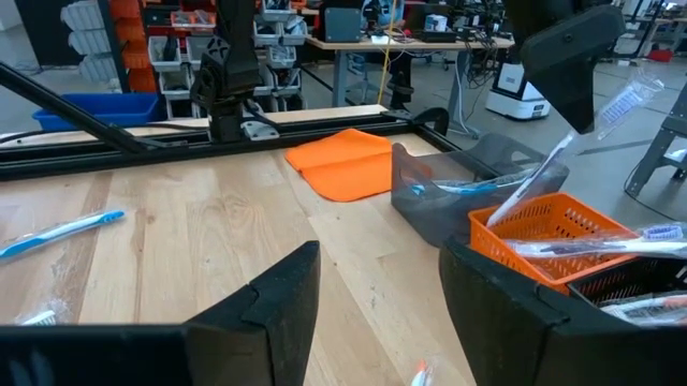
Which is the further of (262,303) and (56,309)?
(56,309)

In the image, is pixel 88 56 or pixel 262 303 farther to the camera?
pixel 88 56

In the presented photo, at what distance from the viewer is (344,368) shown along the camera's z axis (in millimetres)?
280

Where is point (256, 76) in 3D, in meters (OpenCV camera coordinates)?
(-0.135, -0.179, 0.525)

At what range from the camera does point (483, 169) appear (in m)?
0.535

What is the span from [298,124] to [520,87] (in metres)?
3.334

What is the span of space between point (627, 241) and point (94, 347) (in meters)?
0.426

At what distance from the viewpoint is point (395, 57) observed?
3063mm

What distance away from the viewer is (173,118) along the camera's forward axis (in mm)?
2068

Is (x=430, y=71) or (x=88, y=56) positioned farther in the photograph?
(x=430, y=71)

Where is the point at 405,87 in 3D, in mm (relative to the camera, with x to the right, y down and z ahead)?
(557, -994, 3213)

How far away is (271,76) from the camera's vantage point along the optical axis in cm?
213.5

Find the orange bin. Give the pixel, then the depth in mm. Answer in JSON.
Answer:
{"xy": [499, 218], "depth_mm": 390}

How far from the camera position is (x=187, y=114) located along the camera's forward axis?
2072 millimetres

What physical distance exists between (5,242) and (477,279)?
0.488 meters

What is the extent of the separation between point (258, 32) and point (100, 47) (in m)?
1.017

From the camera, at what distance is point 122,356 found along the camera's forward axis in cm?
3.5

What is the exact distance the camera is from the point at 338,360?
0.934 ft
